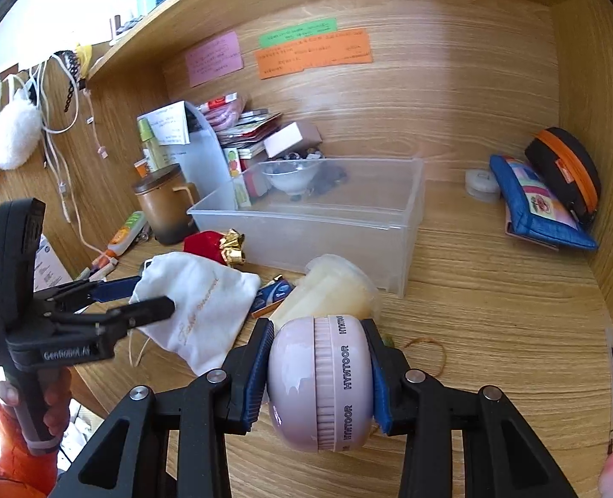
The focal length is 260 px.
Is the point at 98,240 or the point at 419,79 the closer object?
the point at 419,79

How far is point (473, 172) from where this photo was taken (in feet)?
1.144

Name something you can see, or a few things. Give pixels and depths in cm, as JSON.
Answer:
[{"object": "pouch", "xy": [202, 307], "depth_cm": 20.3}, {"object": "round pink case", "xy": [317, 384], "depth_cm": 7.7}]

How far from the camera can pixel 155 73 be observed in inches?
17.20

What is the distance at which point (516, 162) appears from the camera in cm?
26.9

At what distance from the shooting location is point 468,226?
29.1 centimetres

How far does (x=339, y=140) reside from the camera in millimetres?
436

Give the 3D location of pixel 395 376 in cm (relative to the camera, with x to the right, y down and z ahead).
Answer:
(2.9, 4.1, 7.5)

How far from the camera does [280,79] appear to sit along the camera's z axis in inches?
15.82

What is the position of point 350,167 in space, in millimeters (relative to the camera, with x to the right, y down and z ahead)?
(58, -109, 338)

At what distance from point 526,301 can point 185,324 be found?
305 millimetres

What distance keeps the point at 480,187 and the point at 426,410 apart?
376mm

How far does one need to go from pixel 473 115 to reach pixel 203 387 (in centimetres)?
45.7

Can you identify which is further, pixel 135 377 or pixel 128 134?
pixel 128 134

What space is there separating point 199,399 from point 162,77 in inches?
26.72

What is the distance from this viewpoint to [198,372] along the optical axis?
190 mm

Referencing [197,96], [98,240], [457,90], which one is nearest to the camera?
[457,90]

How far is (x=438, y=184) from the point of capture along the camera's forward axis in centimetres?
39.5
